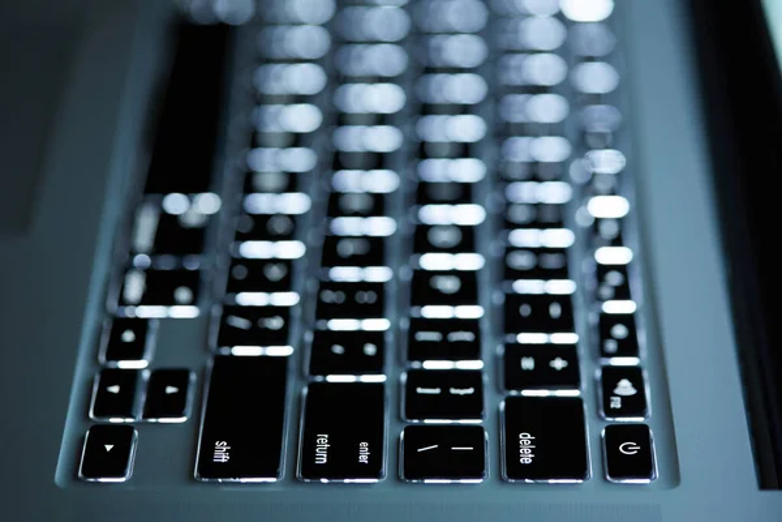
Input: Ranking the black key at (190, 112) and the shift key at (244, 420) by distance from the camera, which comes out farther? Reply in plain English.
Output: Comparing how far the black key at (190, 112) and the shift key at (244, 420) are from the camera, the farther is the black key.
